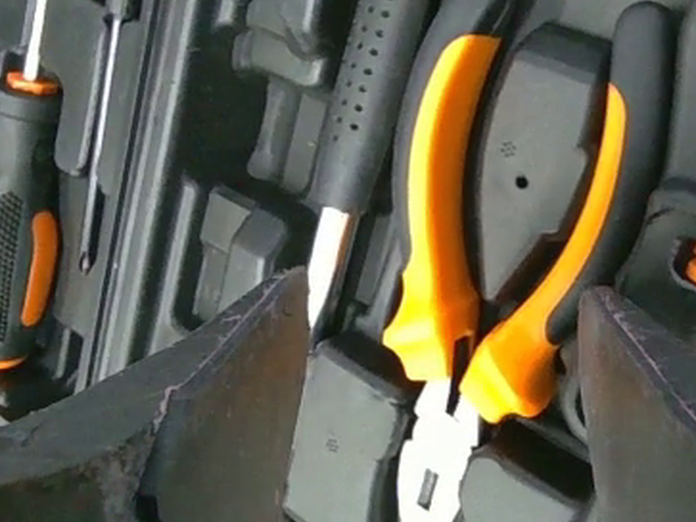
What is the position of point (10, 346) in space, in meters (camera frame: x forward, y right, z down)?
(0.282, -0.106, 0.027)

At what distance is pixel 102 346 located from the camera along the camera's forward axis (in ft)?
0.836

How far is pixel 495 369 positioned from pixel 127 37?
0.141m

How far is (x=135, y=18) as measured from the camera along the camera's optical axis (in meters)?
0.236

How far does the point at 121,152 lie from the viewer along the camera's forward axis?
0.238 meters

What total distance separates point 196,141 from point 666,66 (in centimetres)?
12.8

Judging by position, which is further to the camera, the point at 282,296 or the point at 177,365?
the point at 282,296

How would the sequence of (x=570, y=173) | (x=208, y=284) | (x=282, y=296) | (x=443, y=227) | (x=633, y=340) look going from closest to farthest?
(x=633, y=340), (x=282, y=296), (x=570, y=173), (x=443, y=227), (x=208, y=284)

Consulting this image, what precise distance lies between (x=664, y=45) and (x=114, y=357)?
0.575ft

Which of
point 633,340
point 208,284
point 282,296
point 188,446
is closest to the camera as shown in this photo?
point 188,446

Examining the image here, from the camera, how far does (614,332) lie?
113mm

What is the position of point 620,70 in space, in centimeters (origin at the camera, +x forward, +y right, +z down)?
(14.7, 5.1, -3.5)

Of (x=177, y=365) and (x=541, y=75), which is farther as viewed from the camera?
(x=541, y=75)

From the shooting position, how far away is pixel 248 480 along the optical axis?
0.363ft

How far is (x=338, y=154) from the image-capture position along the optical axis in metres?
0.195

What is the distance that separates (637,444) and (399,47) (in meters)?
0.115

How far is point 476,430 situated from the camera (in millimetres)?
182

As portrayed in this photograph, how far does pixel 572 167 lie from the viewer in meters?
0.156

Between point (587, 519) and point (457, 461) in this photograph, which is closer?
point (587, 519)

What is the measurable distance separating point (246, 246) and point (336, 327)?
3.1 cm

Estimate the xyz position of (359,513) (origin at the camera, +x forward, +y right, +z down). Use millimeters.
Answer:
(203, 3, 60)

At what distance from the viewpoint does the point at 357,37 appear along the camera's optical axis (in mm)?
190

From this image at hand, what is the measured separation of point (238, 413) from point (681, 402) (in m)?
0.053
